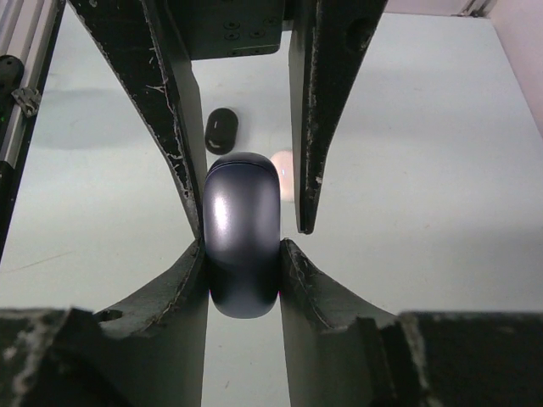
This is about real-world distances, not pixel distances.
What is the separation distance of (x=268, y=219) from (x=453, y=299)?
0.385 m

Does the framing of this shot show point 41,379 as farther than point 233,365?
No

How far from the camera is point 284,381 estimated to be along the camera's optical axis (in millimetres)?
363

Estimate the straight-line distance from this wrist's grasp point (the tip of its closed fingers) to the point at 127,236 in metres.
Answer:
0.293

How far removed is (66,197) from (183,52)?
0.346m

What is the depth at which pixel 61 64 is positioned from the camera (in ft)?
1.599

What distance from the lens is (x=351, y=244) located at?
0.436m

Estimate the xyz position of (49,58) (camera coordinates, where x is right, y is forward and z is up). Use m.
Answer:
(-0.318, 0.498, 0.209)

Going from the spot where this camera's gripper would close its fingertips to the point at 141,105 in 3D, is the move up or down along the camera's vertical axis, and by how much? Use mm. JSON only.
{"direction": "up", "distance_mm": 48}

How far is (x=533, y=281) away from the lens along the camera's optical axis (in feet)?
1.480

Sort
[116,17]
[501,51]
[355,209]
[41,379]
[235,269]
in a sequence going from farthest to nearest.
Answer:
[501,51]
[355,209]
[235,269]
[116,17]
[41,379]

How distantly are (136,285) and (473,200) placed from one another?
0.429 metres

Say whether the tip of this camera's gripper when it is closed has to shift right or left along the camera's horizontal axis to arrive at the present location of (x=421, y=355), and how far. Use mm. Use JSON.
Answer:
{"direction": "right", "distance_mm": 24}

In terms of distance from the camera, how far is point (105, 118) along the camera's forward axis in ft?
1.506

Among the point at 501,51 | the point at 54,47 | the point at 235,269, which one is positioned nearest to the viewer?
the point at 235,269

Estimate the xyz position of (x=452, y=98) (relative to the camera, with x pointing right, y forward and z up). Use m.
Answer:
(0.269, 0.561, 0.156)

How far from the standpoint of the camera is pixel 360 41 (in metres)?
0.103

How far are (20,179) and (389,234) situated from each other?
0.451 m

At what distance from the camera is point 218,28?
0.137m

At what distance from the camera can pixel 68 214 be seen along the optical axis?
401mm

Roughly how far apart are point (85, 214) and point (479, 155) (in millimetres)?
520

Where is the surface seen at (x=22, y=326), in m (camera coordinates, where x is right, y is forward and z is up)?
(-0.023, 0.032, -0.011)

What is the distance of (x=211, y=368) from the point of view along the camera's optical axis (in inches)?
14.10

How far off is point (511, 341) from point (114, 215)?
424mm

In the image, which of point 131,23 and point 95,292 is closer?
point 131,23

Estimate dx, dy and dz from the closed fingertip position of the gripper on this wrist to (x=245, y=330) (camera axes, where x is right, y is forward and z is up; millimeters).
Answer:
(-17, 229, -114)

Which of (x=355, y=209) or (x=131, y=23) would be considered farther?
(x=355, y=209)
